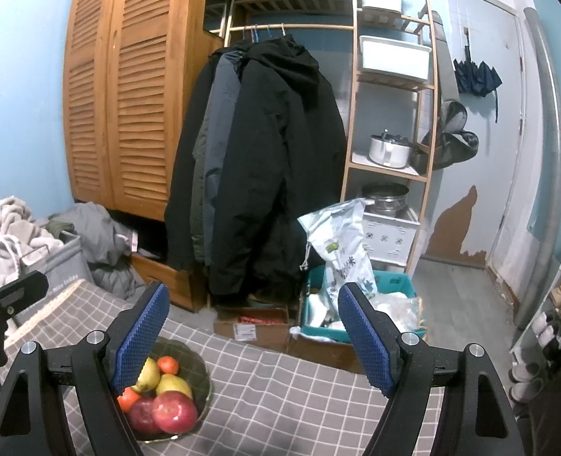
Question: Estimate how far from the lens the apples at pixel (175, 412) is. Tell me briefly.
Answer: Estimated at 28.0 centimetres.

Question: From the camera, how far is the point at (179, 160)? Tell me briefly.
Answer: Depth: 71.6 centimetres.

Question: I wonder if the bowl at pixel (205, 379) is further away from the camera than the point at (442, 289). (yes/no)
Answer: No

